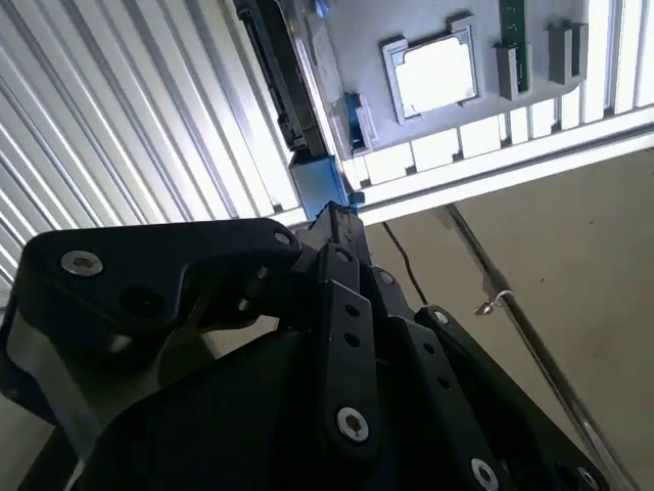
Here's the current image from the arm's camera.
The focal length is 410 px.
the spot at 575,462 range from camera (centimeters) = 8
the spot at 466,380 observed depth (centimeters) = 10
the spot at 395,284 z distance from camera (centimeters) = 12
